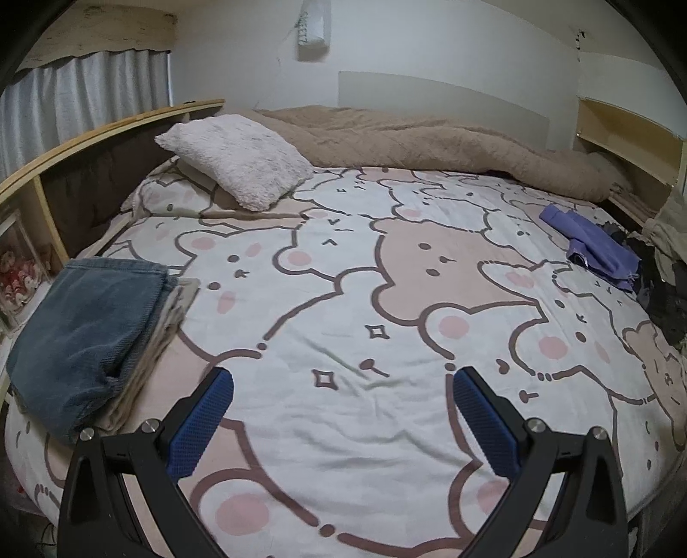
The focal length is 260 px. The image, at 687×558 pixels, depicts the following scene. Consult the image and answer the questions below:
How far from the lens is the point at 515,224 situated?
0.594 metres

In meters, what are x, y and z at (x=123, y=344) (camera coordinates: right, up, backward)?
(-0.217, -0.051, -0.193)

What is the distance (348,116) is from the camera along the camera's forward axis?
3.003 ft

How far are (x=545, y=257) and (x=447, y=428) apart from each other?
49.9 cm

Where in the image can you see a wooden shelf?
(65, 171)

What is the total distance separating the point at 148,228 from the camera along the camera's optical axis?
0.534 metres

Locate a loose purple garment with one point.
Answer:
(597,251)

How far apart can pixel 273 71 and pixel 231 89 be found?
0.225 meters

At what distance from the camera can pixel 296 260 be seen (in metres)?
0.464

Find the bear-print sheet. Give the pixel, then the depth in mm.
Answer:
(387,326), 341 mm

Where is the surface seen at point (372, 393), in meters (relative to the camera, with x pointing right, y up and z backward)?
(0.034, -0.107, -0.267)

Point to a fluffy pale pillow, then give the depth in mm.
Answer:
(241, 171), 546 mm

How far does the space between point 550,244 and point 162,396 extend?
85.1 cm

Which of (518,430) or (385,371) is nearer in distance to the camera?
(518,430)

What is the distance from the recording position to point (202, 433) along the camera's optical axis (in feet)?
0.252

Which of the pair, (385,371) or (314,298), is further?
(314,298)

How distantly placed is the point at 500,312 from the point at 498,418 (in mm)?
344

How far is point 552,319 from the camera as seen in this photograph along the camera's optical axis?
0.338 metres

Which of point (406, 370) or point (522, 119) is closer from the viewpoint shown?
point (406, 370)

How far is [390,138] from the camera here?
846mm

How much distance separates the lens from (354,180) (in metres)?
0.801

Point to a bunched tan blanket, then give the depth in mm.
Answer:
[430, 137], 829 mm
